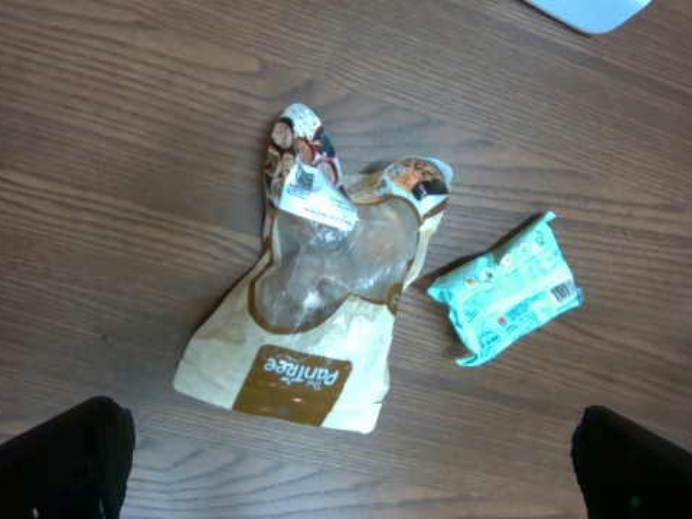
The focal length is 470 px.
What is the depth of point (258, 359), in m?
0.308
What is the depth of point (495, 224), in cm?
37.3
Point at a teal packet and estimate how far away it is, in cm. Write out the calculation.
Pixel: (506, 289)
Edges: (484, 253), (532, 330)
Apparent size = sqrt((532 - 484)^2 + (330 - 253)^2) = 91 px
Actual size: about 7.0 cm
Distance from the camera = focal length * actual size / apparent size = 470 * 7.0 / 91 = 36.2 cm
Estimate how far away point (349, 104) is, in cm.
34.6
